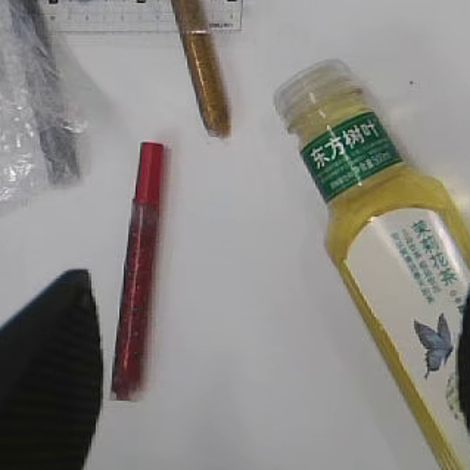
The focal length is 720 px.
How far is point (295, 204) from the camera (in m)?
0.370
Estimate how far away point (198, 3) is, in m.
0.383
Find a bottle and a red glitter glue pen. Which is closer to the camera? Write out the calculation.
Bottle: at (402, 251), depth ≈ 29.8 cm
Red glitter glue pen: at (143, 223), depth ≈ 37.2 cm
Compare the depths: 29.8 < 37.2
Closer to the camera: bottle
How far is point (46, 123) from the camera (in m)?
0.403
